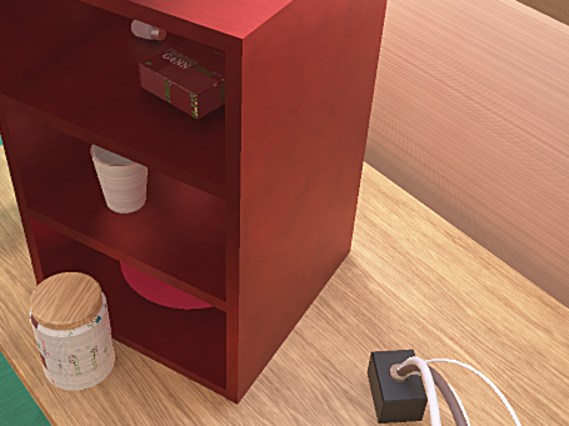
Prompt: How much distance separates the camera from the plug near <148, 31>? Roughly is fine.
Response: 35in

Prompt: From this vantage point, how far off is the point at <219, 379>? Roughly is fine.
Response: 37in

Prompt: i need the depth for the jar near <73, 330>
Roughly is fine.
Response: 34in

